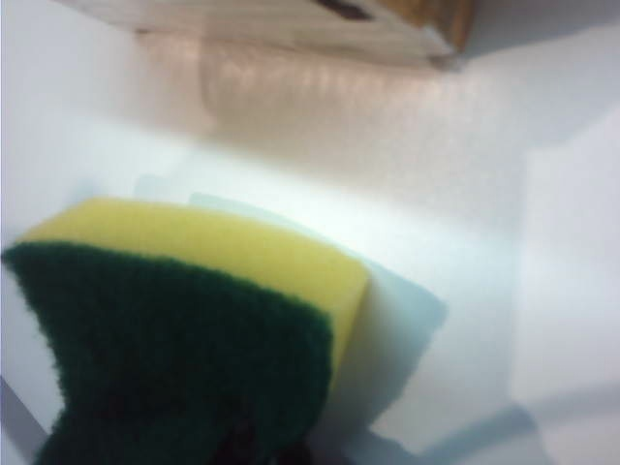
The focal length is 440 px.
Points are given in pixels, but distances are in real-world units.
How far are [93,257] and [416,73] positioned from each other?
0.069 meters

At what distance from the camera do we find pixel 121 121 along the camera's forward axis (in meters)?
0.124

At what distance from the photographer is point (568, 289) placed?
6.6 centimetres

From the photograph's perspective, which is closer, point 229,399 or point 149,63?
point 229,399

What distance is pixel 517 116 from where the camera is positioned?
67 mm

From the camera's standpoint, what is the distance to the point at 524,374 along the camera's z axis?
0.070m

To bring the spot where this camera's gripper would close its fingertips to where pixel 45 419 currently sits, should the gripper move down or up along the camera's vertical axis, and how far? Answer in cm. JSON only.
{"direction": "down", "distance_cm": 3.6}

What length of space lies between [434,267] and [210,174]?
0.058 metres

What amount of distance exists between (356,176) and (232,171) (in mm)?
33

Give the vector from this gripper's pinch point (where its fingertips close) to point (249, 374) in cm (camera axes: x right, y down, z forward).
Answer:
(-0.4, -0.9, -1.0)

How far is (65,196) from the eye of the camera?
145 mm

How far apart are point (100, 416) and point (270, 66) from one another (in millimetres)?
84

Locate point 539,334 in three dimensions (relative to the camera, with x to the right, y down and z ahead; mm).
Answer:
(35, 16, 68)

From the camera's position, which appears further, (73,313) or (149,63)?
(149,63)

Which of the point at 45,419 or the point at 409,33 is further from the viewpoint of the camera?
the point at 45,419

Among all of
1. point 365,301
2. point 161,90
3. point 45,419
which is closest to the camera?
point 365,301

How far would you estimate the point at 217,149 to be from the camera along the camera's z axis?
0.104 m

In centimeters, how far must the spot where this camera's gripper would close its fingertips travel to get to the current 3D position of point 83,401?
4.2

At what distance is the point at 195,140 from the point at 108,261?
0.037m

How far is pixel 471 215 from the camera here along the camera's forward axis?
0.237 ft

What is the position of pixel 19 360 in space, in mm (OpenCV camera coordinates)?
(-120, 52, 178)

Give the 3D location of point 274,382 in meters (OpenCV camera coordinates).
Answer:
(-0.008, 0.029, 0.085)

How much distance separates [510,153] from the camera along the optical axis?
6.8cm

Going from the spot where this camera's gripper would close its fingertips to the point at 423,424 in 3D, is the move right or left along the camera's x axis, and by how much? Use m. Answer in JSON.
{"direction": "right", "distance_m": 0.029}

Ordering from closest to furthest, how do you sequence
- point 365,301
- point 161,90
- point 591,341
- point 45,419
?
point 591,341, point 365,301, point 161,90, point 45,419

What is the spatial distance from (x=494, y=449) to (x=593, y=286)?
0.032 meters

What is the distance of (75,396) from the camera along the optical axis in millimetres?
98
